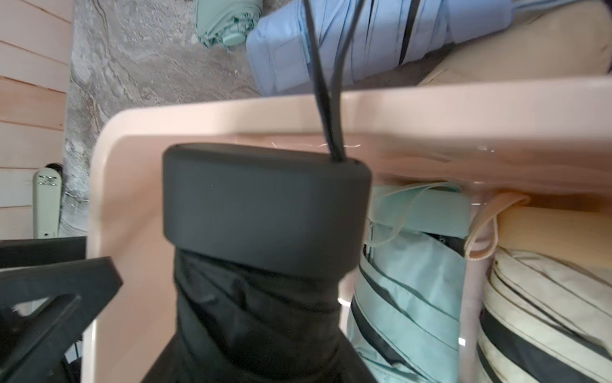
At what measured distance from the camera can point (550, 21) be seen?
0.456 ft

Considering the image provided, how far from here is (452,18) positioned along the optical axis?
0.504 ft

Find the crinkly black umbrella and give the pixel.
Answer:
(265, 205)

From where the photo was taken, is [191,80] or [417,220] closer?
[417,220]

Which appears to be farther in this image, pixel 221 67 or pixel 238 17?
pixel 221 67

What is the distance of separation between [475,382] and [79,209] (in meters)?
0.489

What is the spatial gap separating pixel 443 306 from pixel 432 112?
0.129m

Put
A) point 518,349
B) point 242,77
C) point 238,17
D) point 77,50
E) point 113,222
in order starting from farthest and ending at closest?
point 77,50, point 242,77, point 238,17, point 518,349, point 113,222

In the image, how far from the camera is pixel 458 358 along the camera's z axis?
7.08 inches

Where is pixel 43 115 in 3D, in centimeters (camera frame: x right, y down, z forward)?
(-45.9, -12.3, 40.0)

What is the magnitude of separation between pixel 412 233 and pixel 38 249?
8.16 inches

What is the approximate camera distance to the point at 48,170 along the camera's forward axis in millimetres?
367

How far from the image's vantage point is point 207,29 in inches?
9.31

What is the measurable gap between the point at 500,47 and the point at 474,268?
0.110 m

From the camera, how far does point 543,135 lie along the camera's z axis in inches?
3.08

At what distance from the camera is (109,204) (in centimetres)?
13.1

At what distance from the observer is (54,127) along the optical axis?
41.7 cm

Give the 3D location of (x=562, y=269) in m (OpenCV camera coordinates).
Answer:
(0.120, 0.035, 0.154)
